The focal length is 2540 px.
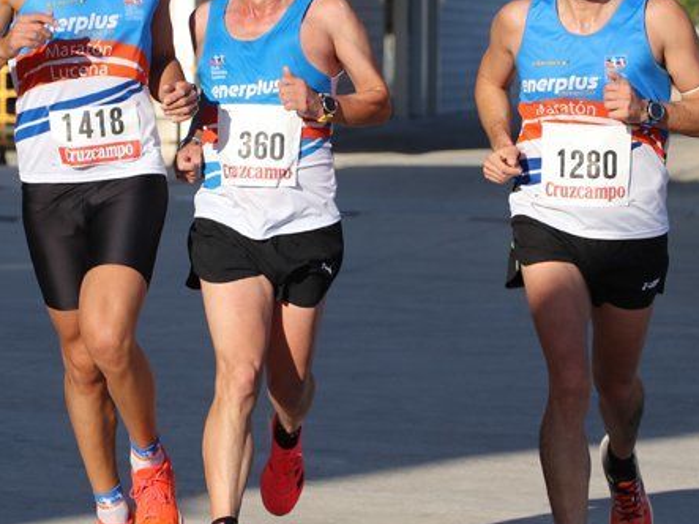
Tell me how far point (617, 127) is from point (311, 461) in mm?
2430

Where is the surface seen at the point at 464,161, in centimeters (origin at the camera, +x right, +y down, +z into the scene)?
(137, -119, 3027)

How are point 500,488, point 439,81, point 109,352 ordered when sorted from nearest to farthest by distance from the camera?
1. point 109,352
2. point 500,488
3. point 439,81

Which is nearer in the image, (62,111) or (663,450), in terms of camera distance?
(62,111)

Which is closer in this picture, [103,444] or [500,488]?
[103,444]

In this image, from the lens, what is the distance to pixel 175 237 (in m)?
19.2

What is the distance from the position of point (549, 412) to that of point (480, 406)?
3468 mm

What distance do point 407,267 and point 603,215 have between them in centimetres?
962

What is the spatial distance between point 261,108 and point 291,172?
21 centimetres

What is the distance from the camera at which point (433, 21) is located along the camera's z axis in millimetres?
44102

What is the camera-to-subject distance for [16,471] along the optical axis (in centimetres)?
872

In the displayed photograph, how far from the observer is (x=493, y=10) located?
51849mm

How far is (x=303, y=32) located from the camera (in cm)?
731

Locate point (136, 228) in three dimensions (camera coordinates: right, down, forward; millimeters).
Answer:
(-591, -94, 7032)

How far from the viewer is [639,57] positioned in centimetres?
703

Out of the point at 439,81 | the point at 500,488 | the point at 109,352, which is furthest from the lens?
the point at 439,81

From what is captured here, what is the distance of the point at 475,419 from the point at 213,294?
300 centimetres

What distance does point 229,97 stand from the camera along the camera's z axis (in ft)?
24.1

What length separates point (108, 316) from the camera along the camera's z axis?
6.93 m

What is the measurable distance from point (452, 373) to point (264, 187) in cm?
429

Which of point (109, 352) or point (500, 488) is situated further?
point (500, 488)

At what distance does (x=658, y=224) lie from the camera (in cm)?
717

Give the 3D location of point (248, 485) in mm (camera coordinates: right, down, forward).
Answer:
(-342, 755, 8600)
